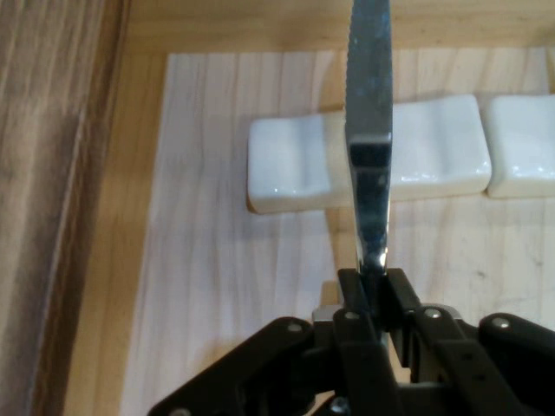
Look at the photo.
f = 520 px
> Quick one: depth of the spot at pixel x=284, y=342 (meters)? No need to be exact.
The spot at pixel x=284, y=342 sits about 0.13 m away.
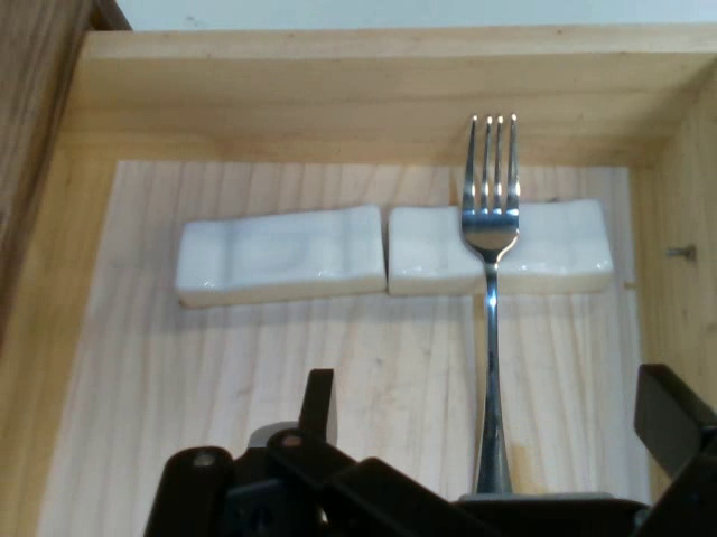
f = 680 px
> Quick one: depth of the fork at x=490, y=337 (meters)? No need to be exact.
The fork at x=490, y=337 sits about 0.31 m away.
